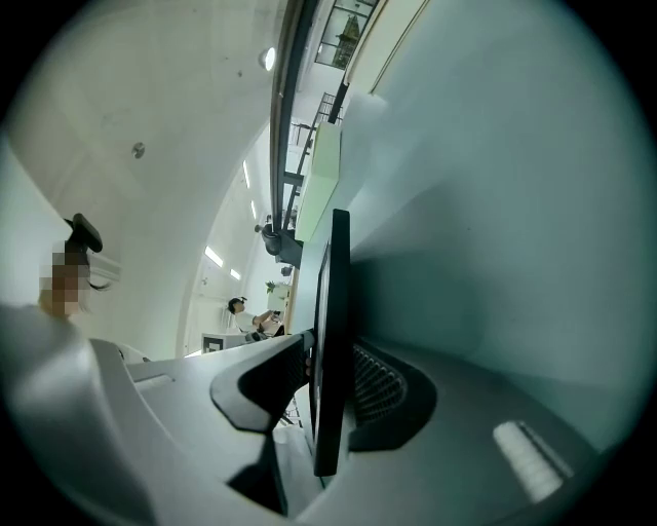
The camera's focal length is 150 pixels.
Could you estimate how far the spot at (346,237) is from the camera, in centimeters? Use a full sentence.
The spot at (346,237) appears at a camera distance of 11.2 centimeters.
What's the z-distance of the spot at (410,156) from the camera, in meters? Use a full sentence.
In camera coordinates, the spot at (410,156) has a depth of 0.095 meters.
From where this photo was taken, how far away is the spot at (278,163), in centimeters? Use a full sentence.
From the lens, the spot at (278,163) is about 66.5 centimeters away.
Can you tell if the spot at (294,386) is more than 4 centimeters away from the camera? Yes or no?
yes
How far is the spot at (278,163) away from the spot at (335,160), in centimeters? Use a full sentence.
A straight line from the spot at (278,163) to the spot at (335,160) would be 52.4 centimeters long.
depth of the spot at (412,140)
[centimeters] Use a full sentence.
The distance between the lens and the spot at (412,140) is 9.2 centimeters.
